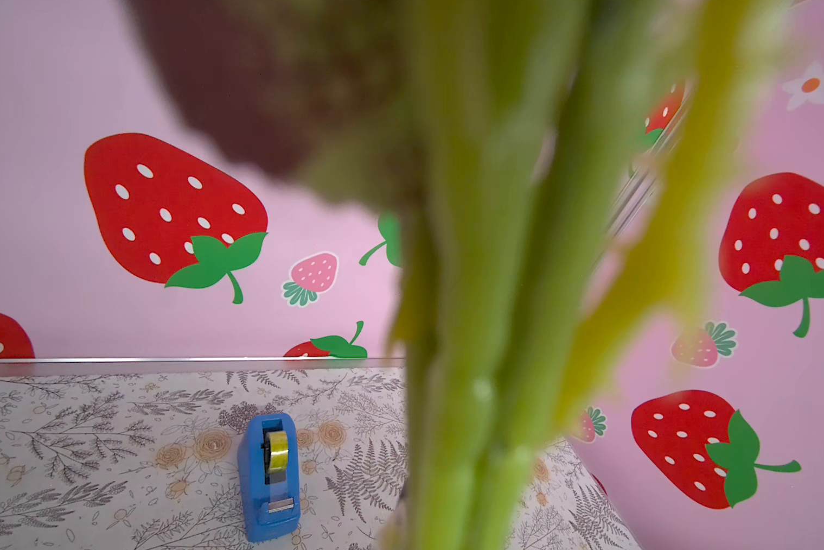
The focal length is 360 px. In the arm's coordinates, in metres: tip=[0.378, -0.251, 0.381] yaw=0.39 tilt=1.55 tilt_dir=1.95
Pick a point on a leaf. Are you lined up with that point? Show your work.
Leaf: pixel (196, 276)
Spot straight below the gripper: (435, 489)
Gap right in the picture ≈ -0.215 m
Gap up in the picture ≈ 0.325 m
Picture right, in the arm's axes = (cos(yaw), sin(yaw)) = (cos(0.39), sin(0.39)) = (0.925, 0.380)
Picture up, in the arm's axes = (-sin(yaw), cos(yaw)) = (-0.380, 0.925)
Move = gap right × picture right + gap up × picture up = -0.215 × (0.925, 0.380) + 0.325 × (-0.380, 0.925) = (-0.322, 0.219) m
Target = tip + move = (0.378, -0.251) + (-0.322, 0.219) = (0.056, -0.032) m
Length of the move = √((-0.322)² + 0.219²) = 0.389 m
Lined up (within 0.02 m)? 0.389 ≥ 0.02, so no
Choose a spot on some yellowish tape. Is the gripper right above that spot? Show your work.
Yellowish tape: pixel (275, 436)
Spot straight below the gripper: (435, 489)
Gap right in the picture ≈ -0.064 m
Gap up in the picture ≈ 0.228 m
Picture right, in the arm's axes = (cos(yaw), sin(yaw)) = (cos(0.39), sin(0.39)) = (0.925, 0.380)
Picture up, in the arm's axes = (-sin(yaw), cos(yaw)) = (-0.380, 0.925)
Move = gap right × picture right + gap up × picture up = -0.064 × (0.925, 0.380) + 0.228 × (-0.380, 0.925) = (-0.146, 0.187) m
Target = tip + move = (0.378, -0.251) + (-0.146, 0.187) = (0.232, -0.064) m
Length of the move = √((-0.146)² + 0.187²) = 0.237 m
Lined up (within 0.02 m)? 0.237 ≥ 0.02, so no
